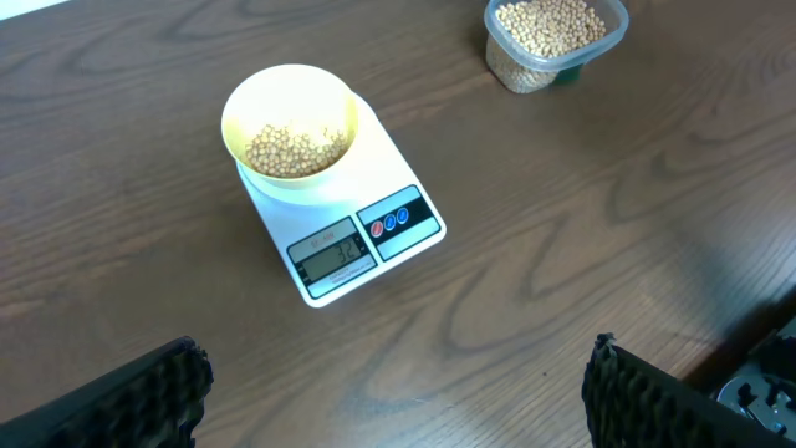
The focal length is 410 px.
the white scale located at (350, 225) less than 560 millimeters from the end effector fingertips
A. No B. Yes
B
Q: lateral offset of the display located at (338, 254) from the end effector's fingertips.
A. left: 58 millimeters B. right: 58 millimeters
A
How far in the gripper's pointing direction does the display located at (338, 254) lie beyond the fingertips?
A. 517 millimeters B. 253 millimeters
B
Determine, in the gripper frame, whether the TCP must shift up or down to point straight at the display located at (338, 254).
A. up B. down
B
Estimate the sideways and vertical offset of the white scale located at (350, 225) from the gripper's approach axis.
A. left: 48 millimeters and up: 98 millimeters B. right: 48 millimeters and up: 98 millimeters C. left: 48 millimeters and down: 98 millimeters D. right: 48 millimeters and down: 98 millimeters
C
